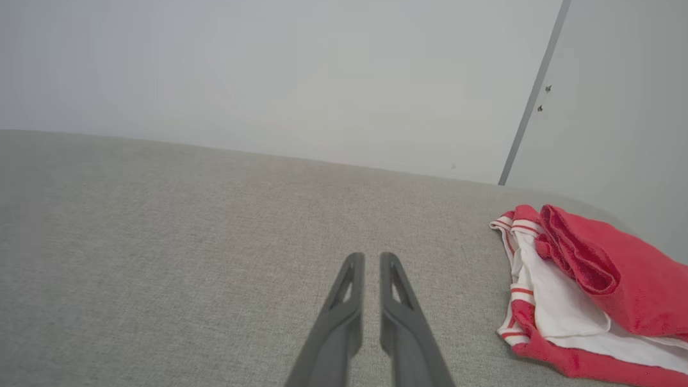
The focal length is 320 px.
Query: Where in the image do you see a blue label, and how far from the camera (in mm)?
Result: I can't see the blue label here.
Query: Camera-to-spot at pixel column 433, row 202 range?
Result: Around 358 mm.
Query: Point to any garment, then give the depth in mm.
Result: column 606, row 296, 192 mm
